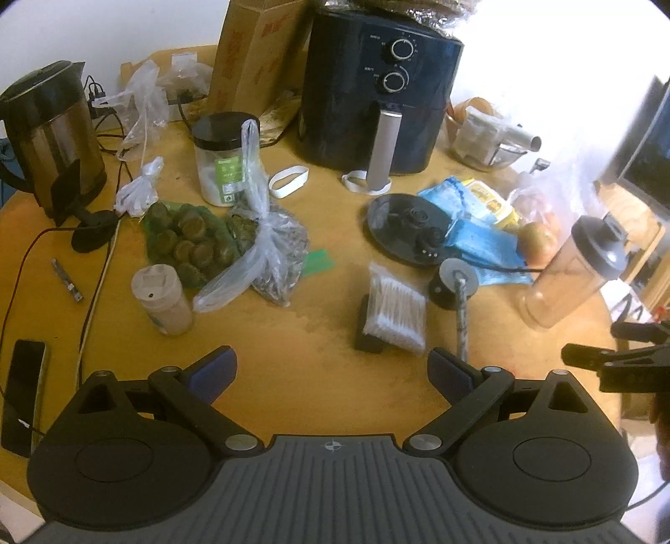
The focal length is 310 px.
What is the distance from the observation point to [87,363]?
231mm

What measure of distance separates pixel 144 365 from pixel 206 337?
0.068 metres

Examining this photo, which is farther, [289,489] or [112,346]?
[112,346]

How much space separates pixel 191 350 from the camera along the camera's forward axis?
263 millimetres

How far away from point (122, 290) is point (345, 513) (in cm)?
33.3

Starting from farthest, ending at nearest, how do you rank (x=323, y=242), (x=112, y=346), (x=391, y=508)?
(x=323, y=242), (x=112, y=346), (x=391, y=508)

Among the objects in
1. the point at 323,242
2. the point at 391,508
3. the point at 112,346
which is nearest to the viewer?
the point at 391,508

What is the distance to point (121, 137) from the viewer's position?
1.409 feet

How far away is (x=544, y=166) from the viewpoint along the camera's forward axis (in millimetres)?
431

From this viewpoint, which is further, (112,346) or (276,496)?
(112,346)

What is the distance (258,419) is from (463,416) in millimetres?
212

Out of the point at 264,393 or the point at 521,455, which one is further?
the point at 264,393

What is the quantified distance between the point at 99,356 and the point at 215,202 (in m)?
0.224

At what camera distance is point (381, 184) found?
1.245 feet

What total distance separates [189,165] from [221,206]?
0.122 m

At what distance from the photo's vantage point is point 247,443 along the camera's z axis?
0.062 m

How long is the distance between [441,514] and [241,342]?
0.259m

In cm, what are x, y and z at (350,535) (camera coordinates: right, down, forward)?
(0.3, 3.9, 3.9)

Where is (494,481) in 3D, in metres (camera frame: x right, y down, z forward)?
(0.032, 0.037, 0.046)

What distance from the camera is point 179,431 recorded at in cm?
6.2

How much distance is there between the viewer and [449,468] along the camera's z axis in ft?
0.174

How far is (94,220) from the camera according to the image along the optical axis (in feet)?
0.994

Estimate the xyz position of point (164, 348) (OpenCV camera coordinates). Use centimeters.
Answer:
(-15.7, 5.1, 25.8)
